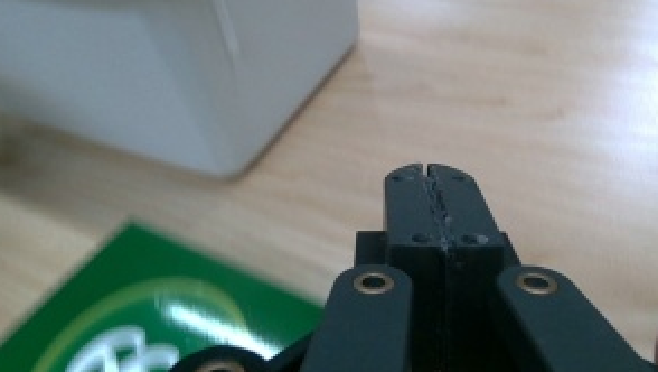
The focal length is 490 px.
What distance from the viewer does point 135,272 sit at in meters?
0.140

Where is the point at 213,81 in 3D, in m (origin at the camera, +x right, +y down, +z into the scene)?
(-0.051, -0.047, 0.225)

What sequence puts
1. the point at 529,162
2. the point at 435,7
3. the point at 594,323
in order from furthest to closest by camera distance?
the point at 435,7, the point at 529,162, the point at 594,323

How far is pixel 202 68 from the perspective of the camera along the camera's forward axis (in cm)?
21.6

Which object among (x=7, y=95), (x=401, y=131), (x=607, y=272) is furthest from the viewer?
(x=7, y=95)

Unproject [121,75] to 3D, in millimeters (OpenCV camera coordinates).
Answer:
(-93, -50, 231)

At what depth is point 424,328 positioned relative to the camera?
7.8cm

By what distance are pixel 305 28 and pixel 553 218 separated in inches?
6.58

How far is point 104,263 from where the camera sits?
145mm

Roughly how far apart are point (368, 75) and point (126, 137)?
148 millimetres

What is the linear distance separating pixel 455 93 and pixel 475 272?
0.757ft

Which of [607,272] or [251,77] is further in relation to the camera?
[251,77]

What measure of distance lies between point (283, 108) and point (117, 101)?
0.272 feet

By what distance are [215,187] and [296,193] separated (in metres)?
0.046

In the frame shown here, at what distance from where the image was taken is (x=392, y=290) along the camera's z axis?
69 mm

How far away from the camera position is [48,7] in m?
0.216

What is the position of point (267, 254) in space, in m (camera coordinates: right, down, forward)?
(-0.028, 0.032, 0.231)

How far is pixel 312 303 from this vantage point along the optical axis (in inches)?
4.82

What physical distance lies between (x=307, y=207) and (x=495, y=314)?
0.593 ft

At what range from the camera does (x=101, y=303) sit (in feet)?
0.443

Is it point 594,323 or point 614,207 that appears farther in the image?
point 614,207

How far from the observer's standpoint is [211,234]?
247mm

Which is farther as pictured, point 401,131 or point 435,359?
point 401,131
